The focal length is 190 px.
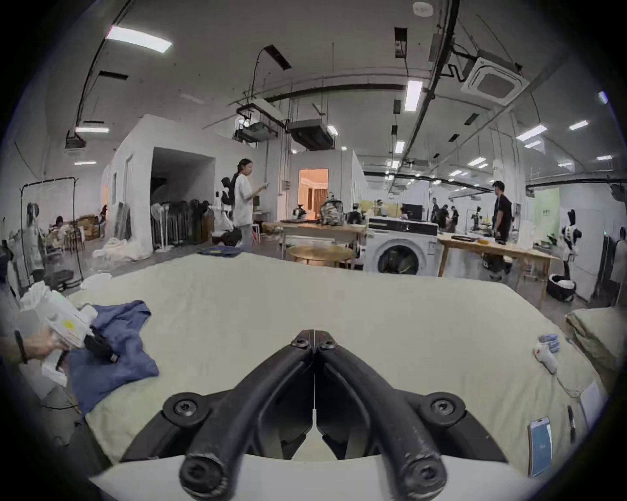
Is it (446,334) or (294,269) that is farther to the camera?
(294,269)

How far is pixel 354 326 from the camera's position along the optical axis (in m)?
0.51

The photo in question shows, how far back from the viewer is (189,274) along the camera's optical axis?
0.76m

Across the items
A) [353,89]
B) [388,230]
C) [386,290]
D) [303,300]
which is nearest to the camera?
[303,300]

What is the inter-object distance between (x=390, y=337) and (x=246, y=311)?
1.439ft

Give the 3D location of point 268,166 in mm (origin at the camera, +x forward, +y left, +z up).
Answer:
(6072, 1610, 2996)

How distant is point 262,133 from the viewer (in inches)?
201.22

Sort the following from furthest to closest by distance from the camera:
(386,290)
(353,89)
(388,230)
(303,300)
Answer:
(353,89), (388,230), (386,290), (303,300)

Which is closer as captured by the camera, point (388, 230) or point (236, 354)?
point (236, 354)

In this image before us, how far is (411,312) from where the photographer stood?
56.9 centimetres

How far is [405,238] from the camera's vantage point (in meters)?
1.34

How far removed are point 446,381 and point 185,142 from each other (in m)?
5.52

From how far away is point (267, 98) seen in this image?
3.50 metres

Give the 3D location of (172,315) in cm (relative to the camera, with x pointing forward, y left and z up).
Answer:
(44.3, 43.4, -20.1)

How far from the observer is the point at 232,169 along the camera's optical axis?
196.24 inches

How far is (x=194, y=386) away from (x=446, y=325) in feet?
2.30

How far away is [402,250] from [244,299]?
1278mm

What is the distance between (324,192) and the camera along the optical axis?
6457mm

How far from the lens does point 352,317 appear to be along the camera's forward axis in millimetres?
560

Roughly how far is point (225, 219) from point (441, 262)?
12.804 feet

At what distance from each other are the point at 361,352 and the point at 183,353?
1.409ft

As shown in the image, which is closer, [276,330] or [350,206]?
[276,330]

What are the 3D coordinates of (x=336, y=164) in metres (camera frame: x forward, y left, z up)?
(6.048, -0.811, 3.031)
